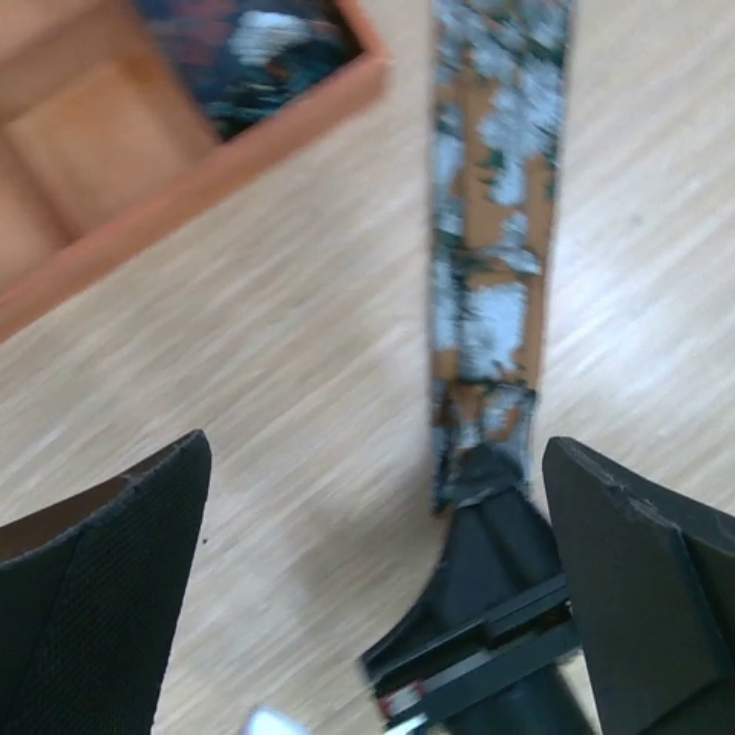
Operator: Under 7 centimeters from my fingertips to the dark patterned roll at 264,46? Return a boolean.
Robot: False
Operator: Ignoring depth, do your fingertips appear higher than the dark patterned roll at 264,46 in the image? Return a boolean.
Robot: False
